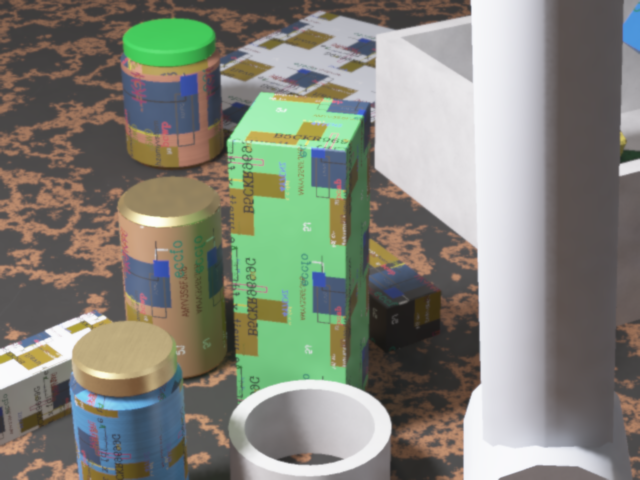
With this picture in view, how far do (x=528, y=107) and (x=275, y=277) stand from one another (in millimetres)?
294

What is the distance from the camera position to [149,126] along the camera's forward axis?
4.153ft

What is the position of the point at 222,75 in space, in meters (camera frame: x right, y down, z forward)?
(-0.094, -0.159, 1.469)

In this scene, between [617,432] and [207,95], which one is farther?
[207,95]

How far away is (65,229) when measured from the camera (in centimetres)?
119.7

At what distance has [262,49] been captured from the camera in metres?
1.53

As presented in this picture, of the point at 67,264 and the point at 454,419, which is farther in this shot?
the point at 67,264

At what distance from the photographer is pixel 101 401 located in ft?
2.66

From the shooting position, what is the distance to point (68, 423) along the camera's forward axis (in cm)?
96.9

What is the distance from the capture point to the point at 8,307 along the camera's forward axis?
1094 millimetres

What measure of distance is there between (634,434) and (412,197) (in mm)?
349

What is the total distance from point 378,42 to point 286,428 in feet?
1.36

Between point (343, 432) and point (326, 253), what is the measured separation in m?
0.12

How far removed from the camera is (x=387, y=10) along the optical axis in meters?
1.62

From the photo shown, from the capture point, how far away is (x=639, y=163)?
3.348ft

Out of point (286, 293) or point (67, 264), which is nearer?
point (286, 293)

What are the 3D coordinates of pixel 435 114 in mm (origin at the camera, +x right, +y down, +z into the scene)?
(89, -97, 1176)
